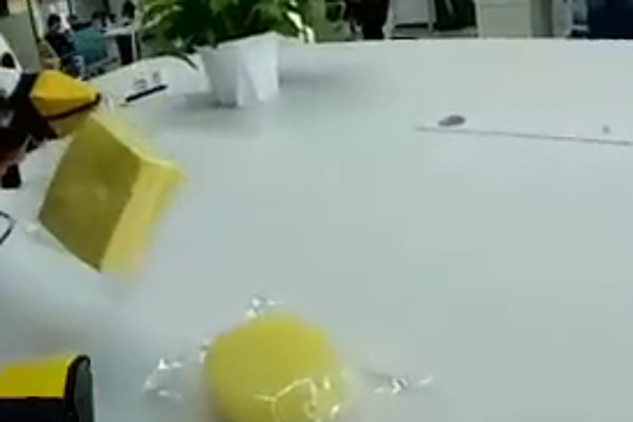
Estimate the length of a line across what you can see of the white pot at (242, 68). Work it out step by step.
Real span: about 13.6 cm
Edge pixels: (210, 81), (277, 64)
Span in the image = sqrt((277 - 210)^2 + (81 - 64)^2) = 69 px
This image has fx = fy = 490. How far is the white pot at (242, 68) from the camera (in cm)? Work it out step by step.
Depth = focal length * real span / span in the image = 490 * 13.6 / 69 = 96.6 cm
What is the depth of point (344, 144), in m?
0.65
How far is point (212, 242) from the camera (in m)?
0.46
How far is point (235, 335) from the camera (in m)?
0.27
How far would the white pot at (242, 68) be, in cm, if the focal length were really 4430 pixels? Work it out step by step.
Depth = focal length * real span / span in the image = 4430 * 13.6 / 69 = 873.2 cm
